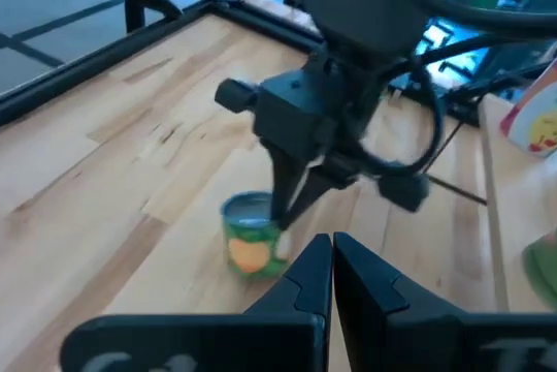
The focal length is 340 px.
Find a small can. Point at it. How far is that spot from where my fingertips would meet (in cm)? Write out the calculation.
Where the fingertips would meet: at (331, 248), depth ≈ 11.0 cm
Small can: at (257, 244), depth ≈ 29.9 cm
Forward = object depth - fingertip depth = 29.9 - 11.0 = 18.9 cm
Right of the fingertips ≈ -4.8 cm
Down from the fingertips ≈ 3.0 cm
Total distance = √(forward² + right² + down²) = √(18.9² + (-4.8)² + 3.0²) = 19.7 cm
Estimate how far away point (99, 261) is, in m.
0.31
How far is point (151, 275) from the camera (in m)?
0.31
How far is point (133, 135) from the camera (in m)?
0.41
